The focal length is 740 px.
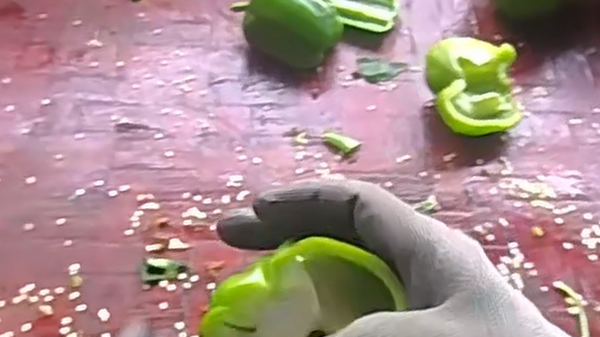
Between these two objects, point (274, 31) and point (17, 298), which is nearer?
point (17, 298)

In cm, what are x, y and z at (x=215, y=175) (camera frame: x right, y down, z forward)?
(-6.0, 0.5, 52.9)

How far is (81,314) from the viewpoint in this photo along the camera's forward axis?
0.46m

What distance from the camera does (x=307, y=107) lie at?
1.861 feet

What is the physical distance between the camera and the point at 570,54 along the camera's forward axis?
24.02 inches

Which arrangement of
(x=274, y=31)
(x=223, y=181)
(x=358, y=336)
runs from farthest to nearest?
(x=274, y=31) > (x=223, y=181) > (x=358, y=336)

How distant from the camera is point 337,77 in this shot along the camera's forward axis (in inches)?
23.22

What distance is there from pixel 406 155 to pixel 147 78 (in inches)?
8.25

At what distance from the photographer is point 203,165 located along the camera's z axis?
534mm

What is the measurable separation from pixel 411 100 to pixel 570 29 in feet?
0.55

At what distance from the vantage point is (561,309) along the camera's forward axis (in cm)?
46.9

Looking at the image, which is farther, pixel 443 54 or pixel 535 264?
pixel 443 54

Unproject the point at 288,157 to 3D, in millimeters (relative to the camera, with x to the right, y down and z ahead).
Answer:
(-8, -8, 538)

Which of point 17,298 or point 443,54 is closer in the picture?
point 17,298

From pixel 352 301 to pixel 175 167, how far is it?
26.9cm

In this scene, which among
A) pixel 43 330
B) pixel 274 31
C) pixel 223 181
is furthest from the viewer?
pixel 274 31

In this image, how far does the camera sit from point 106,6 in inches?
24.72

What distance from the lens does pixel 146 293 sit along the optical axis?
474 millimetres

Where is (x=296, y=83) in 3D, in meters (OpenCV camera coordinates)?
(-0.002, -0.067, 0.584)

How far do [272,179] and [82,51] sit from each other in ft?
0.65

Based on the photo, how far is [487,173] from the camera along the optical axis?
0.53 metres

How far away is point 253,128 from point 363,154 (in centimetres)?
8.4

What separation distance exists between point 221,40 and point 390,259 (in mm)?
367
